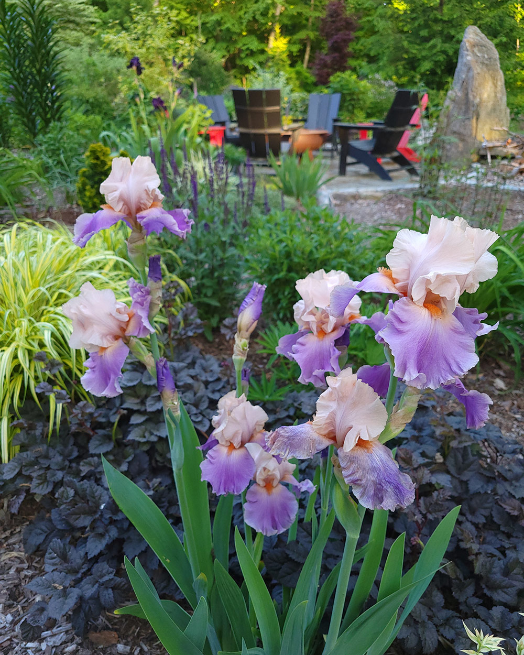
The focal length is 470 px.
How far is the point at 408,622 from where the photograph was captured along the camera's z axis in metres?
1.00

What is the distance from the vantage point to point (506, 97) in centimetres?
277

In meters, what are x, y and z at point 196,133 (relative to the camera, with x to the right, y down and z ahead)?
(-0.71, -2.11, 5.05)

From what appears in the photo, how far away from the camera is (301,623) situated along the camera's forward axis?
27.8 inches

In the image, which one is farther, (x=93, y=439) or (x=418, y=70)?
(x=418, y=70)

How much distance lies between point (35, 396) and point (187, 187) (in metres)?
1.80

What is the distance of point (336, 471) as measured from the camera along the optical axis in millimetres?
603

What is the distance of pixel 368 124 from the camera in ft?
21.0

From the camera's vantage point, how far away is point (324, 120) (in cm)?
816

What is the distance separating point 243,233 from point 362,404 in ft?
8.41

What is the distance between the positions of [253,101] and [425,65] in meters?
3.60

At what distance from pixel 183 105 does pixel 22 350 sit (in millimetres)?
5641

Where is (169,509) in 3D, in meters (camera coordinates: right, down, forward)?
(-0.27, 0.53, 1.35)

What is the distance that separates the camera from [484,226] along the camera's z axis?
9.79ft

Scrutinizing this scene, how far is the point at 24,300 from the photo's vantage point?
201cm

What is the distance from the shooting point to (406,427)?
1.44 metres

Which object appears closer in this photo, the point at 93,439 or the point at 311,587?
the point at 311,587

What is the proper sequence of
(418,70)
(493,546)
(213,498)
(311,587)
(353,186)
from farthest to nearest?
(353,186)
(418,70)
(213,498)
(493,546)
(311,587)

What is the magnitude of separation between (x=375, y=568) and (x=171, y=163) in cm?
256

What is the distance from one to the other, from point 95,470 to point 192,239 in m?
1.40

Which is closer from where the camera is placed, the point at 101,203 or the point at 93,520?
the point at 93,520

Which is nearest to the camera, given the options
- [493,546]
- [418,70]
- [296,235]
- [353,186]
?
[493,546]

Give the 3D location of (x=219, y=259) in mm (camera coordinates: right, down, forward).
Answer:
(-230, -373, 2537)
